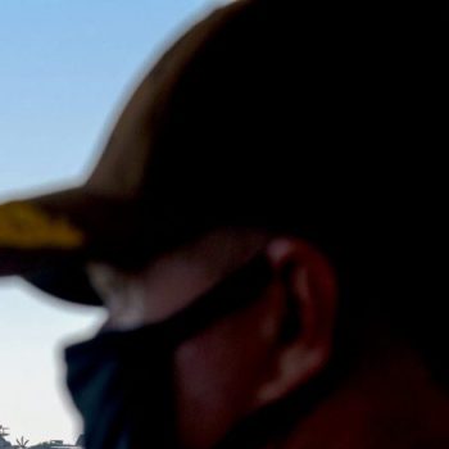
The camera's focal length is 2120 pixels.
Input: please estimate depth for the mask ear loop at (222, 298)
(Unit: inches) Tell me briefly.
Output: The camera is 33.5 inches from the mask ear loop at (222, 298).
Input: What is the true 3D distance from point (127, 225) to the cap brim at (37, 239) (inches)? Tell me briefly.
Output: About 1.6 inches.
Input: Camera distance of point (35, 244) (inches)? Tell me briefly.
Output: Looks like 34.8 inches.
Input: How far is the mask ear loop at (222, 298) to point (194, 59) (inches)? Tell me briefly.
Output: Looks like 3.8 inches.
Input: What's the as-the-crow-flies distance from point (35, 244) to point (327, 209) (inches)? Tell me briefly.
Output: Somewhere around 4.8 inches.
